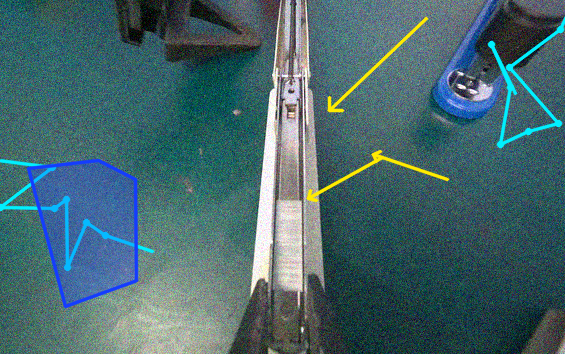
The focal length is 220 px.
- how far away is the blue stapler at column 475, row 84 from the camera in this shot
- It's roughly 14.3 cm from the lens.
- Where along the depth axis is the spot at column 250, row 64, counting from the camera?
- Estimated at 18.3 cm.
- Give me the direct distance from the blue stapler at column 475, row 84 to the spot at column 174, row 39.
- Close to 21.0 cm.
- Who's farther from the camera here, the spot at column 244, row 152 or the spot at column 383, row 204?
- The spot at column 244, row 152 is more distant.
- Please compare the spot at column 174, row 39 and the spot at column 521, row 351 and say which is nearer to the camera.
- That would be the spot at column 521, row 351.
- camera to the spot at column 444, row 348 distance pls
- It's roughly 10.3 cm from the lens.
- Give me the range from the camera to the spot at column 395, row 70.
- About 16.9 cm from the camera.
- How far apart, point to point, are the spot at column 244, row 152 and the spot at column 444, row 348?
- Roughly 14.0 cm in a straight line.
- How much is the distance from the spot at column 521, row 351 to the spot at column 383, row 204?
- roughly 7.7 cm
